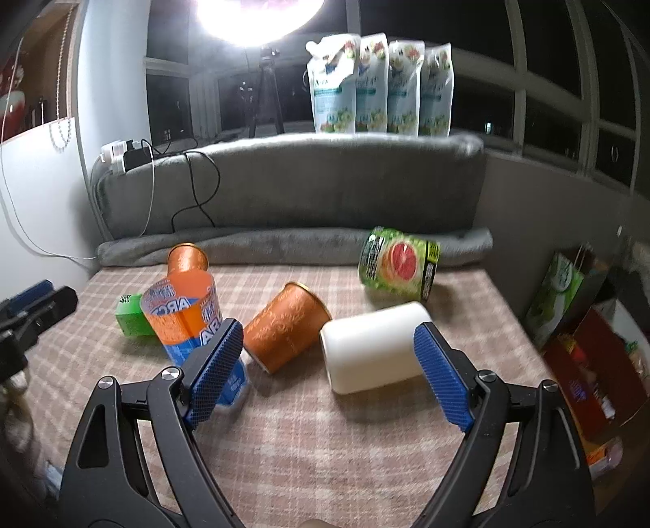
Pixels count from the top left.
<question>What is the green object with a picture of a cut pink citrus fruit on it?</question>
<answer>It is a can or canister with a grapefruit on its label.</answer>
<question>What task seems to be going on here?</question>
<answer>Picking up or tidying cups and containers</answer>
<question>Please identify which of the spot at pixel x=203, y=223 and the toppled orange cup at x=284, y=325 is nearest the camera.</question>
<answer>toppled orange cup at x=284, y=325</answer>
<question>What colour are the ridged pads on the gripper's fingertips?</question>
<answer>Blue</answer>
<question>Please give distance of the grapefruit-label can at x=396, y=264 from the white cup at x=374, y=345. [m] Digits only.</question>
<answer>0.127</answer>
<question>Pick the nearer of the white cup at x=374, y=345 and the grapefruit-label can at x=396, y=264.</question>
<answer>white cup</answer>
